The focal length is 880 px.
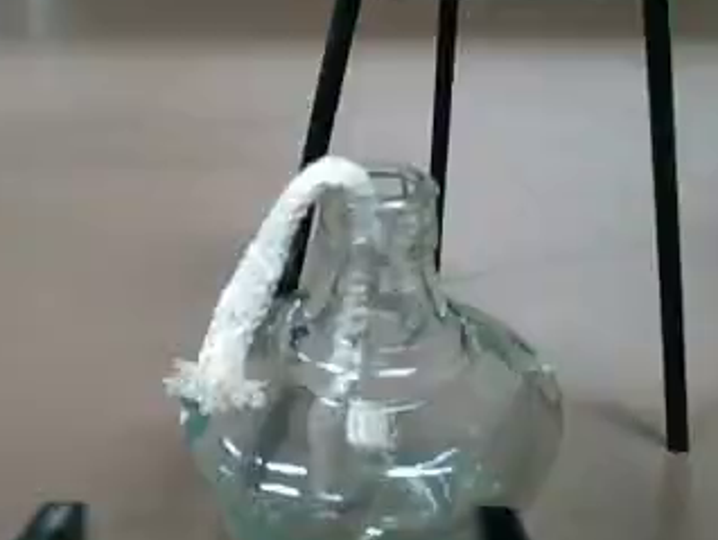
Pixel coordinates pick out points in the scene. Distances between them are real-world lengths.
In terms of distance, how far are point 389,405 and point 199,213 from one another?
21.8 cm

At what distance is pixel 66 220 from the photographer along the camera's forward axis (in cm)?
36.4

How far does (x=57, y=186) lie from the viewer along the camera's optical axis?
0.397 m

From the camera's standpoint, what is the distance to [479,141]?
1.528 feet

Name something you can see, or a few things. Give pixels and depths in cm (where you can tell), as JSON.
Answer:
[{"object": "glass lamp", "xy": [375, 459]}, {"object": "tripod", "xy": [664, 213], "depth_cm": 21.7}]

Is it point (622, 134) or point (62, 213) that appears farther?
point (622, 134)

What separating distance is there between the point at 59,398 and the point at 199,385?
0.098 m

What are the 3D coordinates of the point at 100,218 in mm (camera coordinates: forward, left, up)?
(367, 110, 22)

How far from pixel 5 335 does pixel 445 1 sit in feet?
0.579

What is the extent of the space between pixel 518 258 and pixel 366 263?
178mm

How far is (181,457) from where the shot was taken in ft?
0.761

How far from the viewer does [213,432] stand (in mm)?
179

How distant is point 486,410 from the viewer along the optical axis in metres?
0.179

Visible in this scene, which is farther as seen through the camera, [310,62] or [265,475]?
[310,62]

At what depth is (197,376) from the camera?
0.576 ft

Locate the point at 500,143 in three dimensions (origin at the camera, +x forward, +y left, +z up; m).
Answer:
(0.463, -0.074, 0.067)

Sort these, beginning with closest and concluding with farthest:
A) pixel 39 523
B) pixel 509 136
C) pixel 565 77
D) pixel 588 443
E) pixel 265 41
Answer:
pixel 39 523 < pixel 588 443 < pixel 509 136 < pixel 565 77 < pixel 265 41

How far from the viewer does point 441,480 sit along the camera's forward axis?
174 millimetres
